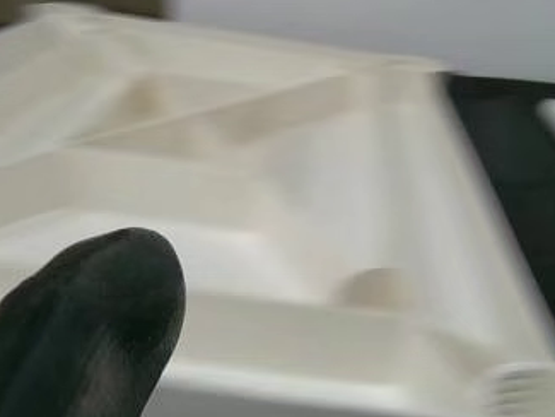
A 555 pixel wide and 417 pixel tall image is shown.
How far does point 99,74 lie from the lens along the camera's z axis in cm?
50.6

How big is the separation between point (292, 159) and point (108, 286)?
32.7 cm

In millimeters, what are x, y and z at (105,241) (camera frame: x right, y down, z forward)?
(-22, 4, 90)

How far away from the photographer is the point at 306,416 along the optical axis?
18.2 centimetres

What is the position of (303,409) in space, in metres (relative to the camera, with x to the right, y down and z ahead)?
(0.007, 0.052, 0.181)

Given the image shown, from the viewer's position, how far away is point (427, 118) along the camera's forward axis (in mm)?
504

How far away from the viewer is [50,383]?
0.065 m

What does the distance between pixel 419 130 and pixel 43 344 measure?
0.432 metres

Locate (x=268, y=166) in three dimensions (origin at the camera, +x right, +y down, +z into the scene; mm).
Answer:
(-4, -24, 393)

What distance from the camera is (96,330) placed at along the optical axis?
0.075 meters

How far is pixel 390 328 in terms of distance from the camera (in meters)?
0.216

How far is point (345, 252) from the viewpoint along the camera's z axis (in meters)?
0.293

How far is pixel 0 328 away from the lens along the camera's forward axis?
0.230 feet

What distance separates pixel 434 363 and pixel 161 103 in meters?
0.341

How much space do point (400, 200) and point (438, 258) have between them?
0.070 m

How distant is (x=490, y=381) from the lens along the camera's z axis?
20.1cm
